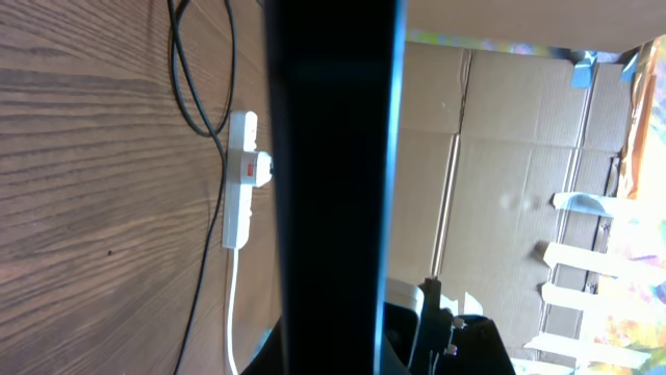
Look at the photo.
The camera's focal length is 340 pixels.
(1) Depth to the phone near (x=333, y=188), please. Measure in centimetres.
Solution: Approx. 5.1 cm
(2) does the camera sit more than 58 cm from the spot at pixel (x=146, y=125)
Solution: No
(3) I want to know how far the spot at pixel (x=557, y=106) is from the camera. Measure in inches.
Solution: Approx. 32.9 in
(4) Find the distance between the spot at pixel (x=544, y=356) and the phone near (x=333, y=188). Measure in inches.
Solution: Approx. 45.6 in
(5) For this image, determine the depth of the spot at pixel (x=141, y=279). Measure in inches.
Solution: Approx. 12.1 in
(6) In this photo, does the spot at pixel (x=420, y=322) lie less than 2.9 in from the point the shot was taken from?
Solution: No
